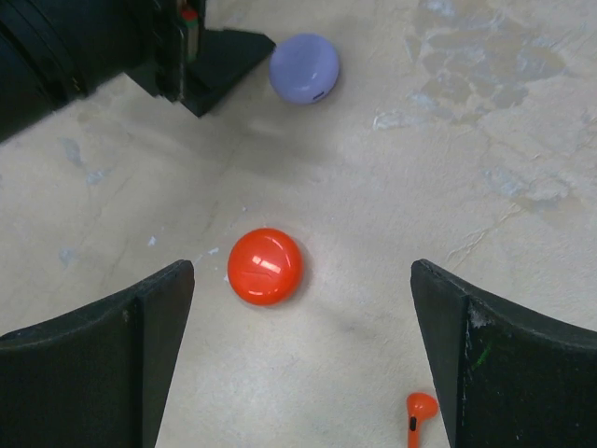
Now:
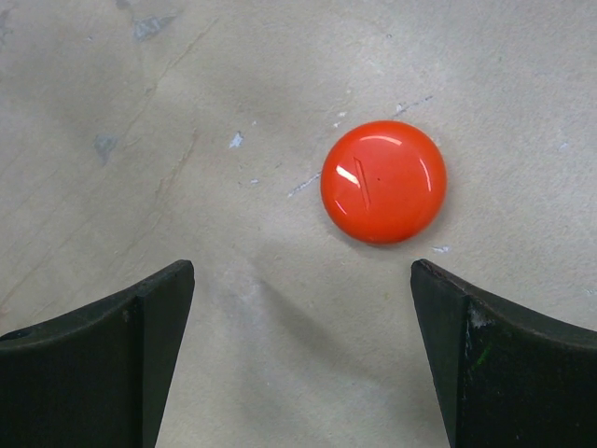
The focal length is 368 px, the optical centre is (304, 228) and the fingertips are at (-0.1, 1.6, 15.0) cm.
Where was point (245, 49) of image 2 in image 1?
[155, 184]
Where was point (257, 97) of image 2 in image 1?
[163, 212]
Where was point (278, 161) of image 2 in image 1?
[178, 250]
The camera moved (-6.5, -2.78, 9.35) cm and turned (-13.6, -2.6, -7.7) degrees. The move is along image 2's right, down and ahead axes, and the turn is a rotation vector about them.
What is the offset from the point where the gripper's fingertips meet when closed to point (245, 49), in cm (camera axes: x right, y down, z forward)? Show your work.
Same point in image 1: (155, 184)
Lens distortion: small
Corrected for the turn = (155, 184) rotated by (13.6, 2.6, 7.7) degrees = (179, 73)
Shift in x = 179 - 245 = -66 px
Pixels from centre = 179 - 304 = -125 px
Depth = (focal length * move right - pixels from centre * move ahead) / shift = (368 * (-6.5) - (-125) * 9.35) / (-66) = (-2392 - (-1168.75)) / (-66) = -1223.25 / (-66) = 18.5 cm
Right of the camera = (x - centre x) * depth / focal length = (245 - 304) * 18.5 / 368 = -3.0 cm
Down from the camera = (y - centre y) * depth / focal length = (49 - 228) * 18.5 / 368 = -9.0 cm
From the fingertips = (right, down, depth) - fingertips = (-3.0, -9.0, 18.5) - (-0.1, 1.6, 15.0) = (-2.9, -10.6, 3.5) cm
Is that point where the fingertips would close? no
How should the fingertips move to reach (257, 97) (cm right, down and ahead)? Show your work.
Same point in image 1: (163, 212)
Lens distortion: small
Corrected for the turn = (163, 212) rotated by (13.6, 2.6, 7.7) degrees = (185, 105)
Shift in x = 185 - 257 = -72 px
Pixels from centre = 185 - 304 = -119 px
Depth = (focal length * move right - pixels from centre * move ahead) / shift = (368 * (-6.5) - (-119) * 9.35) / (-72) = (-2392 - (-1112.65)) / (-72) = -1279.35 / (-72) = 17.8 cm
Right of the camera = (x - centre x) * depth / focal length = (257 - 304) * 17.8 / 368 = -2.3 cm
Down from the camera = (y - centre y) * depth / focal length = (97 - 228) * 17.8 / 368 = -6.3 cm
From the fingertips = (right, down, depth) - fingertips = (-2.3, -6.3, 17.8) - (-0.1, 1.6, 15.0) = (-2.2, -7.9, 2.8) cm
Is that point where the fingertips would close? no
